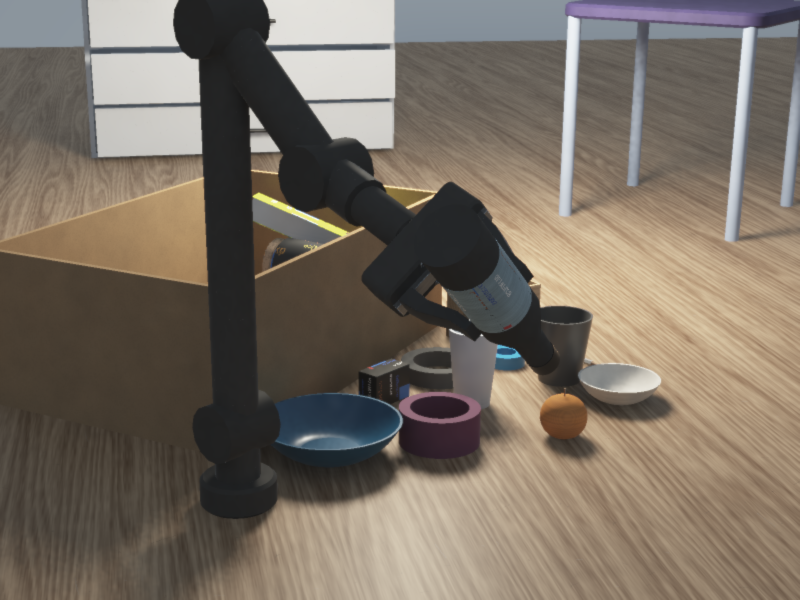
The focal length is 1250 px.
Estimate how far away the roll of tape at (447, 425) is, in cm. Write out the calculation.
True size ≈ 9.6 cm
Opposite edges: (402, 425), (479, 425)
Apparent size = 479 − 402 = 77 px
Depth = focal length × true size / apparent size = 1250 × 9.6 / 77 = 155.8 cm
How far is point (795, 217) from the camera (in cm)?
278.8
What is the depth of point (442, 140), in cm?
365.6
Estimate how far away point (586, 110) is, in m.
4.213
